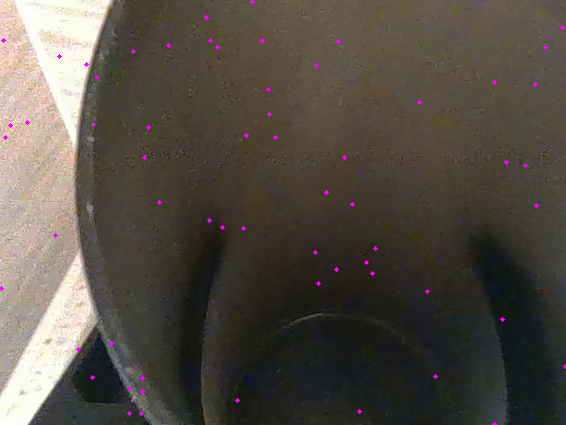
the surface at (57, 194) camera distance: 0.207 meters
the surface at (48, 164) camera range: 0.201 meters
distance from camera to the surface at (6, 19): 0.174 meters
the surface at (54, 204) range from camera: 0.208 meters
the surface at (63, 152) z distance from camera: 0.208 meters
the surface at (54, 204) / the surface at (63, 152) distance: 0.019 meters
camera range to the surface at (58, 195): 0.209 meters
